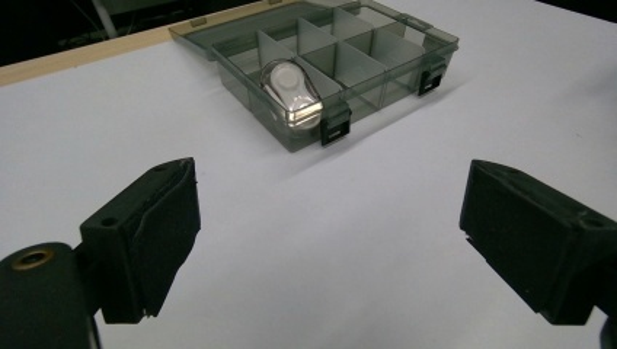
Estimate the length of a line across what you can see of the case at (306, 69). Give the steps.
Real size ≈ 21.6 cm
Edge pixels: (228, 90), (445, 32)
Apparent size = √((445 − 228)² + (90 − 32)²) = 225 px
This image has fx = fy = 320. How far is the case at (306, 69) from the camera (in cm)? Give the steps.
Distance from the camera = focal length × real size ÷ apparent size = 320 × 21.6 ÷ 225 = 30.7 cm
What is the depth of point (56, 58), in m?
0.38
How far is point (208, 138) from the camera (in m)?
0.26
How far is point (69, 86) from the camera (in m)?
0.31
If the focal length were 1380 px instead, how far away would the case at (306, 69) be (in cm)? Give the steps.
Distance from the camera = focal length × real size ÷ apparent size = 1380 × 21.6 ÷ 225 = 132.5 cm
